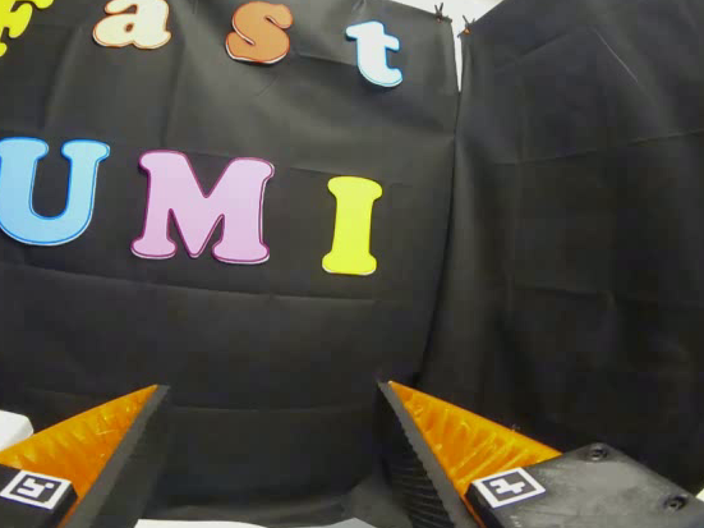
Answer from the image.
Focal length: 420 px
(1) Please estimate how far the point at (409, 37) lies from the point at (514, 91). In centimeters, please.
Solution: About 50.4 centimeters.
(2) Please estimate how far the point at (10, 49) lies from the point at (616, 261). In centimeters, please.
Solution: About 182.1 centimeters.
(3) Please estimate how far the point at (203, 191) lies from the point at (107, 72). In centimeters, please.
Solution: About 52.7 centimeters.
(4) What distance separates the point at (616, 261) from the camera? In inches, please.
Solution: It's roughly 31.8 inches from the lens.
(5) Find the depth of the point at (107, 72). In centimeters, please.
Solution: It's 93.8 centimeters away.
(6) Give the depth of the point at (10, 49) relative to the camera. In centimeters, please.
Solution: About 81.0 centimeters.
